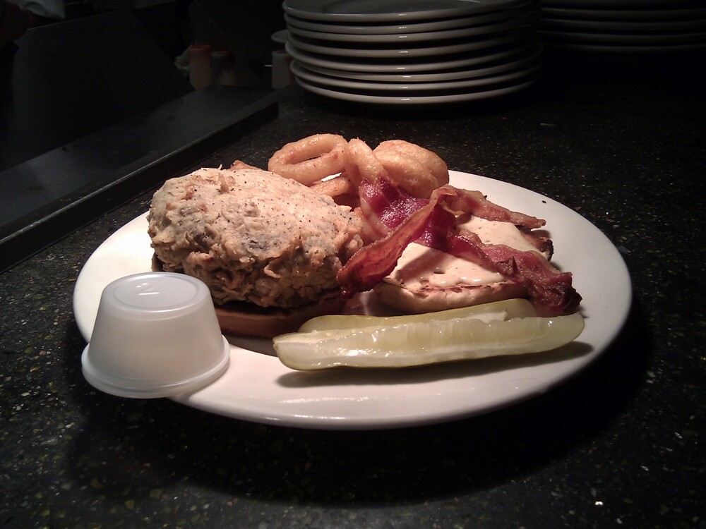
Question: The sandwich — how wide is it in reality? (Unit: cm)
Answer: 9.7 cm.

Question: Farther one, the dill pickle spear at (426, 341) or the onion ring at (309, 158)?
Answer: The onion ring.

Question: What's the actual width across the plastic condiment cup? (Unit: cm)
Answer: 6.0 cm.

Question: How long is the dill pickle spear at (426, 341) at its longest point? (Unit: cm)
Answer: 13.2 cm.

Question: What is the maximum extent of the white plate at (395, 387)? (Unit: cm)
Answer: 23.3 cm.

